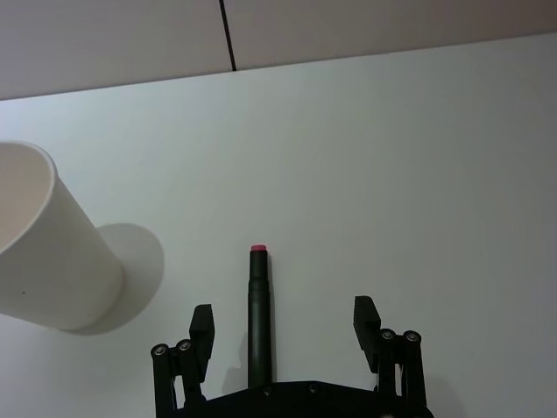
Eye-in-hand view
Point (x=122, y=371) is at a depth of 249 mm.
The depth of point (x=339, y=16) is 377 mm.
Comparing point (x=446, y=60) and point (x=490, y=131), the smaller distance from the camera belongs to point (x=490, y=131).
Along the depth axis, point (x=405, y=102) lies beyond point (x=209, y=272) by 89 mm.
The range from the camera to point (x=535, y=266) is 269 mm.
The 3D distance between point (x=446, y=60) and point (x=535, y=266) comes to 259 mm.
